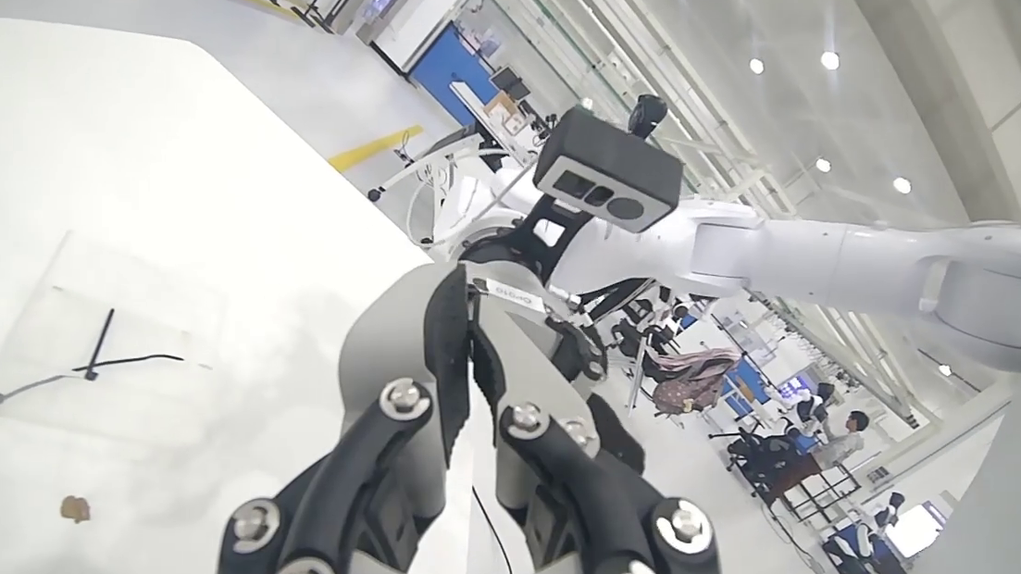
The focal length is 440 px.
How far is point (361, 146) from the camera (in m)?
2.86
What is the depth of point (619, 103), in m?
5.59
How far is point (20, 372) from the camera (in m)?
0.21
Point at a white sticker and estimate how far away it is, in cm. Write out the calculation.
Pixel: (520, 300)
Edge pixels: (486, 285), (545, 306)
Span in pixels = √((545 − 486)² + (306 − 285)²) = 63 px
Actual span ≈ 3.6 cm
Depth = focal length × actual span ÷ span in pixels = 440 × 3.6 ÷ 63 = 25.1 cm
